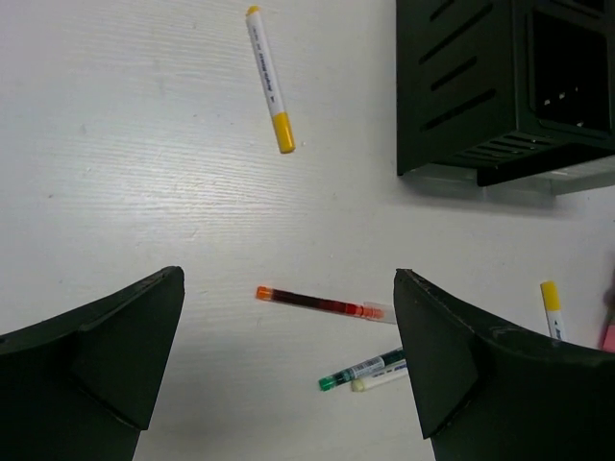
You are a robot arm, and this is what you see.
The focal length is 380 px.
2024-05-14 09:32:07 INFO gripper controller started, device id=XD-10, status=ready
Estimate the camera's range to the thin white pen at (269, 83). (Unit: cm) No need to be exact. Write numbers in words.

thirty-two centimetres

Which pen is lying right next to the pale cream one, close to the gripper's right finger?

The green pen

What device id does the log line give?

The device id in the log line is XD-10.

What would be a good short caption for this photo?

Several pens lie scattered on a pale tabletop beside a dark slotted box, seen between two gripper fingers.

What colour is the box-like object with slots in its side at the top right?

The box-like object is black.

